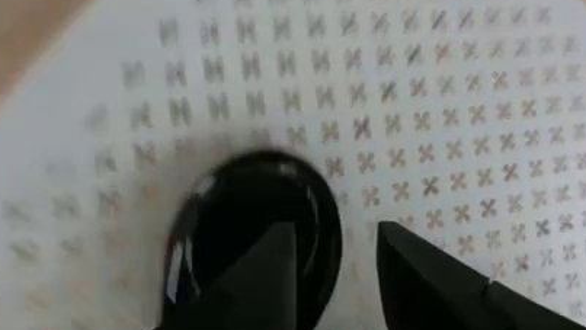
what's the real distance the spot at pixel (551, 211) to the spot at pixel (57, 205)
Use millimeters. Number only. 168
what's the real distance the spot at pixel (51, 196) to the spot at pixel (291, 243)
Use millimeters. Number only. 74
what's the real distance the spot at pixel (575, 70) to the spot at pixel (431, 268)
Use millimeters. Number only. 142
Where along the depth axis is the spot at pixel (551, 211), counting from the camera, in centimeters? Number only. 17.6
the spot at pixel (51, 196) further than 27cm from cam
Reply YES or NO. NO
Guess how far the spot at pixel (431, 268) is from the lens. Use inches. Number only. 3.1
